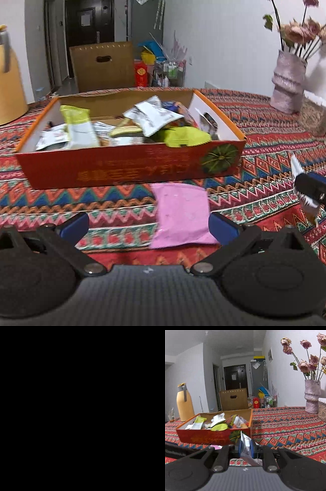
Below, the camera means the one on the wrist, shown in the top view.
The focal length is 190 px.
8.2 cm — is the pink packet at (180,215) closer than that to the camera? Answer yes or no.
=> no
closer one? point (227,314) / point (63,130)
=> point (227,314)
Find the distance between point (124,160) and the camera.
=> ~23.0 cm
